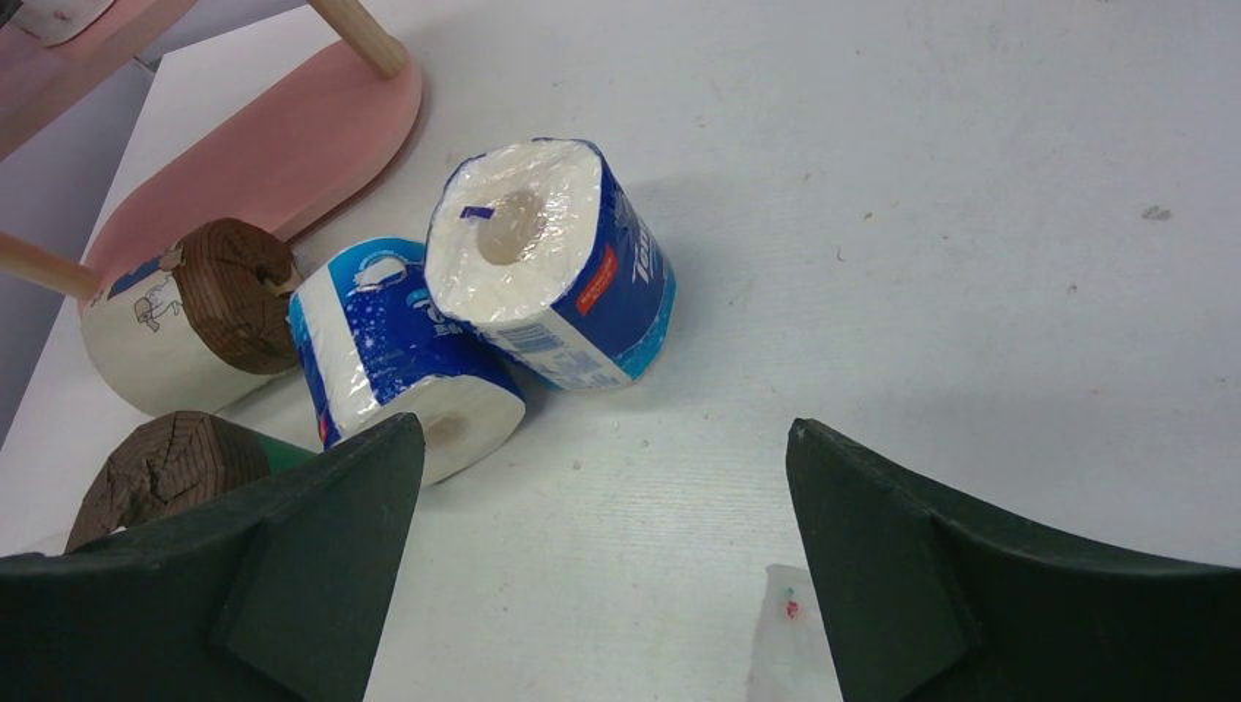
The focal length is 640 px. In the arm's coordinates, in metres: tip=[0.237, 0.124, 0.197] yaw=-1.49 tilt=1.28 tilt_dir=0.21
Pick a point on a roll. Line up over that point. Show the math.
Roll: pixel (549, 271)
Spot straight below the gripper: (758, 521)
Offset right in the image ≈ -0.067 m
Offset up in the image ≈ 0.103 m
Image right, in the arm's axes = (cos(yaw), sin(yaw)) = (cos(-1.49), sin(-1.49)) = (0.081, -0.997)
Image up, in the arm's axes = (-sin(yaw), cos(yaw)) = (0.997, 0.081)
Move = offset right × image right + offset up × image up = -0.067 × (0.081, -0.997) + 0.103 × (0.997, 0.081) = (0.097, 0.075) m
Target = tip + move = (0.237, 0.124) + (0.097, 0.075) = (0.334, 0.199) m
Distance to move = √(0.097² + 0.075²) = 0.123 m
Lined up to begin with (within 0.02 m)? 0.123 ≥ 0.02, so no
